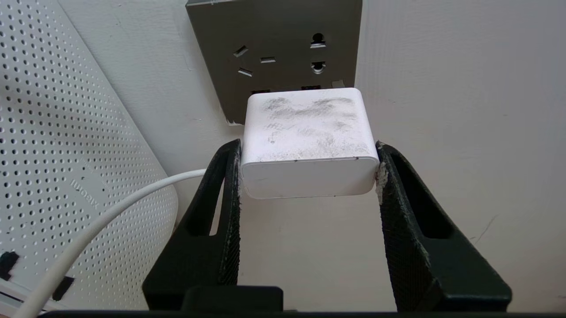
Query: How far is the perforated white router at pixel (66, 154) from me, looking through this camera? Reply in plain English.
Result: Estimated at 14.9 cm.
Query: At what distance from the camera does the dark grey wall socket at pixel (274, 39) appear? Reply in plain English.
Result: I'd say 14.0 cm.
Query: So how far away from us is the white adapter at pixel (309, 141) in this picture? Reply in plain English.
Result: Around 12.6 cm.
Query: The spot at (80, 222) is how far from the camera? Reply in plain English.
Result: Roughly 15.3 cm.
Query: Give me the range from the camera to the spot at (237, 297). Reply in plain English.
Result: Depth: 6.2 cm.
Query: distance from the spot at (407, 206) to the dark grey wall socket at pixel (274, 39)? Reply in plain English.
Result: They're about 9.8 cm apart.
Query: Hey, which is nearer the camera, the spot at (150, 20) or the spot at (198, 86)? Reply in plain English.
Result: Closer: the spot at (150, 20)
